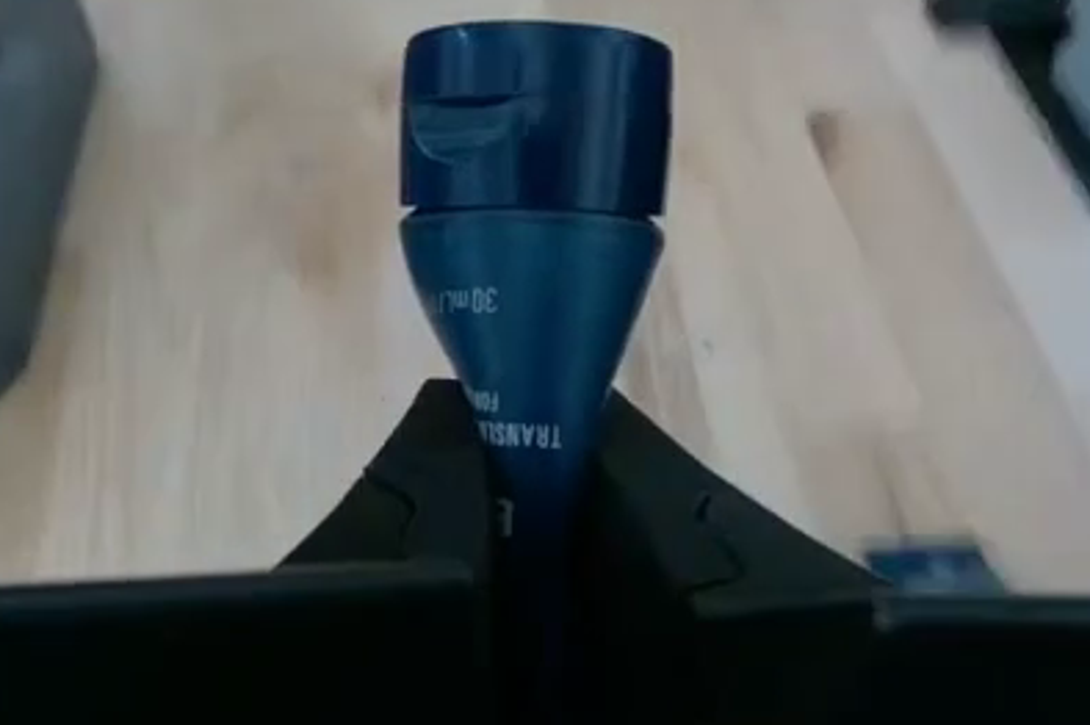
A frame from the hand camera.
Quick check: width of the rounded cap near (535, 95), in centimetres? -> Roughly 1.7cm.
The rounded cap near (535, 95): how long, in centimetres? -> It's about 2.6cm long.
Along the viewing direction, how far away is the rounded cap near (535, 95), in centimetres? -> The depth is 8.3cm.
